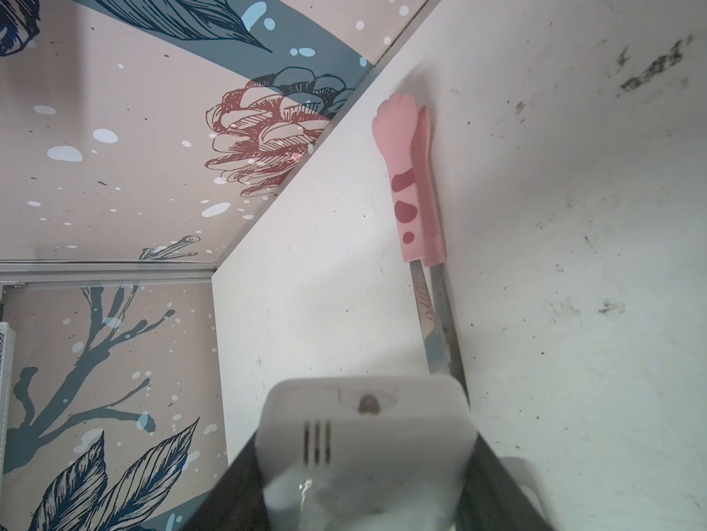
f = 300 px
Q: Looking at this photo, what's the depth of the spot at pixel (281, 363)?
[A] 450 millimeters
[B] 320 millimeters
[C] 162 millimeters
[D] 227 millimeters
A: A
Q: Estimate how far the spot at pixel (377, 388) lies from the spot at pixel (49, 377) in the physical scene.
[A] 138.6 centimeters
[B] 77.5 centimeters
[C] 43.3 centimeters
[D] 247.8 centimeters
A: B
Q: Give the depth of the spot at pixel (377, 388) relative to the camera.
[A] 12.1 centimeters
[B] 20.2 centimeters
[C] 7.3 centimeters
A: C
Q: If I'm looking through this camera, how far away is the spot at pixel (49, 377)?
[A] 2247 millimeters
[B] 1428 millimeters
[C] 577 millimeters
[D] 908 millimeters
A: C
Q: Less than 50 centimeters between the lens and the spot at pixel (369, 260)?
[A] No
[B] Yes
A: B
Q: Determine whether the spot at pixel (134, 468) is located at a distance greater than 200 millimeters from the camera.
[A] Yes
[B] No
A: A
